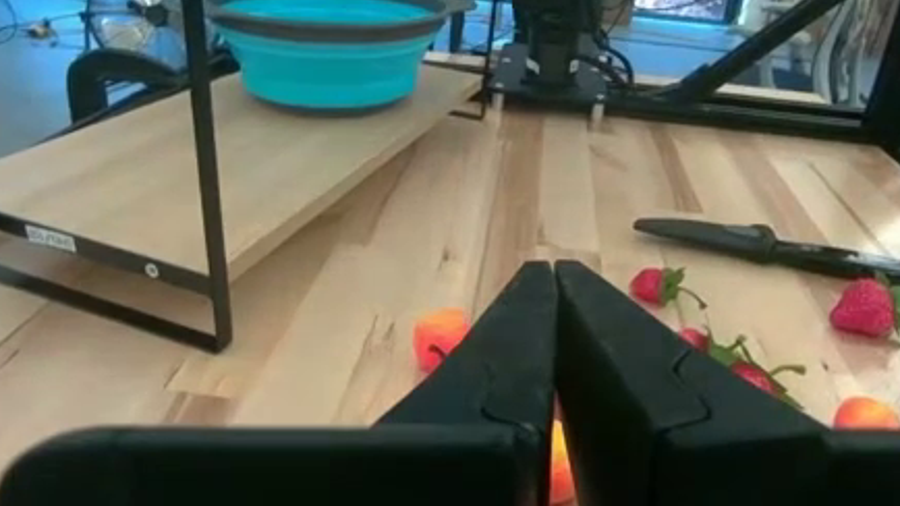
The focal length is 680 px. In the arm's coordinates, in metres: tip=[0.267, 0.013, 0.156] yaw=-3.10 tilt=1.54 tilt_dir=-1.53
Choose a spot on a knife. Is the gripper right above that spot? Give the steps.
Knife: at (747, 241)
Where the gripper would land: below the picture
Offset right in the picture: about 0.177 m
Offset up in the picture: about 0.333 m
Picture right, in the arm's axes = (cos(yaw), sin(yaw)) = (cos(-3.10), sin(-3.10)) = (-0.999, -0.042)
Picture up, in the arm's axes = (-sin(yaw), cos(yaw)) = (0.042, -0.999)
Move = offset right * picture right + offset up * picture up = 0.177 * (-0.999, -0.042) + 0.333 * (0.042, -0.999) = (-0.163, -0.340) m
Target = tip + move = (0.267, 0.013) + (-0.163, -0.340) = (0.104, -0.327) m
Length of the move = sqrt((-0.163)^2 + (-0.340)^2) = 0.377 m
Lined up (within 0.02 m)? 0.377 >= 0.02, so no
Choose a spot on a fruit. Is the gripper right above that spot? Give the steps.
Fruit: at (876, 303)
Where the gripper would land: below the picture
Offset right in the picture: about 0.226 m
Offset up in the picture: about 0.249 m
Picture right, in the arm's axes = (cos(yaw), sin(yaw)) = (cos(-3.10), sin(-3.10)) = (-0.999, -0.042)
Picture up, in the arm's axes = (-sin(yaw), cos(yaw)) = (0.042, -0.999)
Move = offset right * picture right + offset up * picture up = 0.226 * (-0.999, -0.042) + 0.249 * (0.042, -0.999) = (-0.215, -0.258) m
Target = tip + move = (0.267, 0.013) + (-0.215, -0.258) = (0.052, -0.245) m
Length of the move = sqrt((-0.215)^2 + (-0.258)^2) = 0.336 m
Lined up (within 0.02 m)? 0.336 >= 0.02, so no
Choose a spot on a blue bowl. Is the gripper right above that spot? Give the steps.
Blue bowl: at (332, 34)
Where the gripper would land: below the picture
Offset right in the picture: about -0.128 m
Offset up in the picture: about 0.384 m
Picture right, in the arm's axes = (cos(yaw), sin(yaw)) = (cos(-3.10), sin(-3.10)) = (-0.999, -0.042)
Picture up, in the arm's axes = (-sin(yaw), cos(yaw)) = (0.042, -0.999)
Move = offset right * picture right + offset up * picture up = -0.128 * (-0.999, -0.042) + 0.384 * (0.042, -0.999) = (0.144, -0.378) m
Target = tip + move = (0.267, 0.013) + (0.144, -0.378) = (0.411, -0.365) m
Length of the move = sqrt(0.144^2 + (-0.378)^2) = 0.404 m
Lined up (within 0.02 m)? 0.404 >= 0.02, so no
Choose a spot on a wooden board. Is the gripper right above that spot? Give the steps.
Wooden board: at (102, 185)
Where the gripper would land: below the picture
Offset right in the picture: about -0.243 m
Offset up in the picture: about 0.276 m
Picture right, in the arm's axes = (cos(yaw), sin(yaw)) = (cos(-3.10), sin(-3.10)) = (-0.999, -0.042)
Picture up, in the arm's axes = (-sin(yaw), cos(yaw)) = (0.042, -0.999)
Move = offset right * picture right + offset up * picture up = -0.243 * (-0.999, -0.042) + 0.276 * (0.042, -0.999) = (0.254, -0.266) m
Target = tip + move = (0.267, 0.013) + (0.254, -0.266) = (0.521, -0.253) m
Length of the move = sqrt(0.254^2 + (-0.266)^2) = 0.368 m
Lined up (within 0.02 m)? 0.368 >= 0.02, so no
